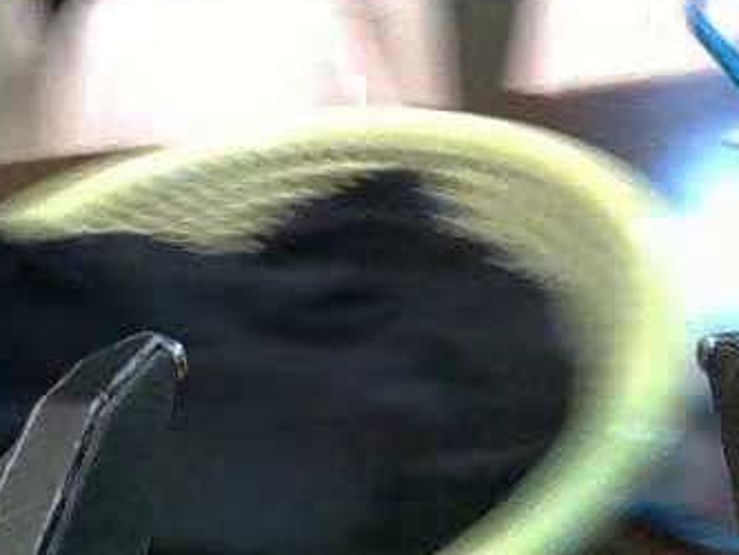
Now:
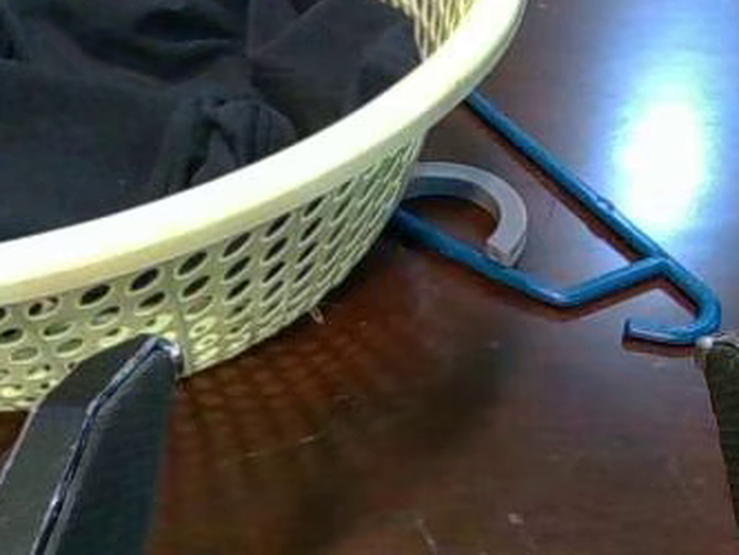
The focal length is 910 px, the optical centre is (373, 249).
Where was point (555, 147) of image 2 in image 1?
hidden
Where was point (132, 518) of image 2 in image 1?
on the gripper
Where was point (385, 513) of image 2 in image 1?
out of view
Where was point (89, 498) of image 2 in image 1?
on the gripper
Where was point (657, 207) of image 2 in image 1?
out of view
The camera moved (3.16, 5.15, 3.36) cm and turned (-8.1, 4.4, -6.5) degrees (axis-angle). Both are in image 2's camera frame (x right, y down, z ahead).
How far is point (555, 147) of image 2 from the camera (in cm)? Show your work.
Same point in image 1: hidden, so can't triangulate
Depth ≈ 36.8 cm
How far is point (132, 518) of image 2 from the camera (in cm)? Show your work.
Same point in image 1: it moves with the camera, so can't triangulate
Depth ≈ 9.2 cm
